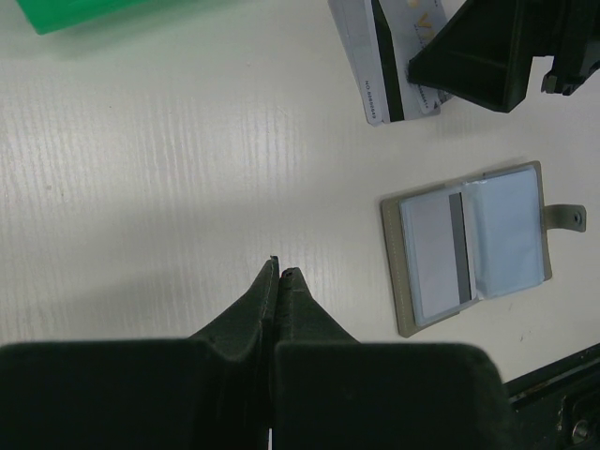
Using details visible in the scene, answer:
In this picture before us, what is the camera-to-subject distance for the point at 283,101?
0.221 metres

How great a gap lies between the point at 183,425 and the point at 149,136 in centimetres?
18.3

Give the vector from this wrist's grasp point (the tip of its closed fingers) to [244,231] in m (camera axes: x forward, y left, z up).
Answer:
(0.066, 0.028, 0.018)

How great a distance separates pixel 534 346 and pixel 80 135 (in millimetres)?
396

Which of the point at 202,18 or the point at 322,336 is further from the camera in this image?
the point at 202,18

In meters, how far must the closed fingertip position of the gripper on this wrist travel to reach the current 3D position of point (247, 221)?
0.075

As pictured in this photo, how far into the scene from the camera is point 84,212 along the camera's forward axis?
181 millimetres

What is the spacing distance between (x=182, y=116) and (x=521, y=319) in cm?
32.5

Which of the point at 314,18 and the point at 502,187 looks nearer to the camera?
the point at 314,18

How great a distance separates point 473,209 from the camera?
276 mm

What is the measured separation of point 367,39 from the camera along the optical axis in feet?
0.794

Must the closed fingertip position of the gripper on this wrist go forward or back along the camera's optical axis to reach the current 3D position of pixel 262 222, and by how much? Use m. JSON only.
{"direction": "forward", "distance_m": 0.071}

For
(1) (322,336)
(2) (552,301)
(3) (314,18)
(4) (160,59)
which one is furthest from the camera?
(2) (552,301)

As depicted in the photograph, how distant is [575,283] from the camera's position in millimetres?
359

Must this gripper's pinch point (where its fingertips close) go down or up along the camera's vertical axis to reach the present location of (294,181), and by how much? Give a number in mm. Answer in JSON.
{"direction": "up", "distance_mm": 48}

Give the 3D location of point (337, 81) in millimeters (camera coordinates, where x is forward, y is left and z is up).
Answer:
(235, -23, 95)

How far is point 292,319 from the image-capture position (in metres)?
0.090

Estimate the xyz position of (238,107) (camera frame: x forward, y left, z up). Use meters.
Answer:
(0.210, 0.037, 0.070)

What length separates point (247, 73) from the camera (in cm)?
21.0

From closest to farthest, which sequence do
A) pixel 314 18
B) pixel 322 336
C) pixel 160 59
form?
pixel 322 336 < pixel 160 59 < pixel 314 18

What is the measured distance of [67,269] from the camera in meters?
0.180

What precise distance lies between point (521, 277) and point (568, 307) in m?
0.110

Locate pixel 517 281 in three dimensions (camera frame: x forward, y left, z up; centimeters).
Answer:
(29.6, -17.5, -4.2)

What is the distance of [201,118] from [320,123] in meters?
0.074

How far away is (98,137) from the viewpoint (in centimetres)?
18.2

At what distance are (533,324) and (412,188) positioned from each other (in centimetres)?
19.2

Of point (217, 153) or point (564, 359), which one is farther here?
point (564, 359)
